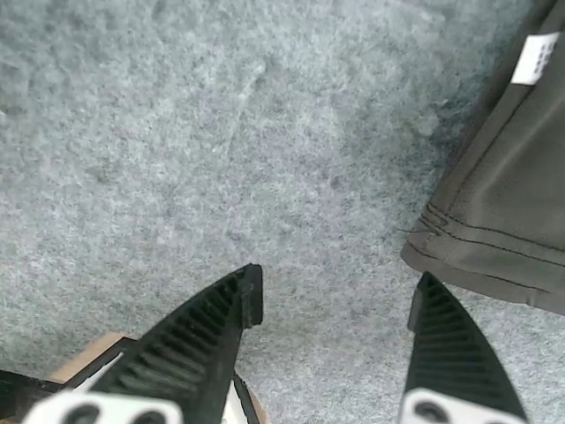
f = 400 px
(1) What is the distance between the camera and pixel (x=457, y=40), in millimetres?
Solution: Pixel (x=457, y=40) sits about 150 millimetres away.
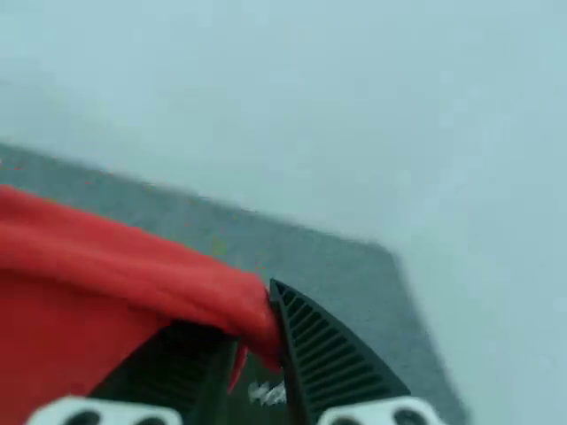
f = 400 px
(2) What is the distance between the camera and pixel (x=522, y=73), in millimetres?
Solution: Pixel (x=522, y=73) sits about 612 millimetres away.
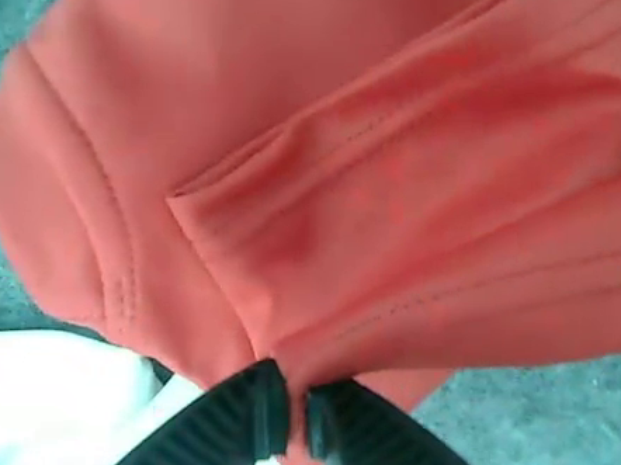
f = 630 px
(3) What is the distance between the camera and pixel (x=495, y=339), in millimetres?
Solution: Pixel (x=495, y=339) sits about 127 millimetres away.
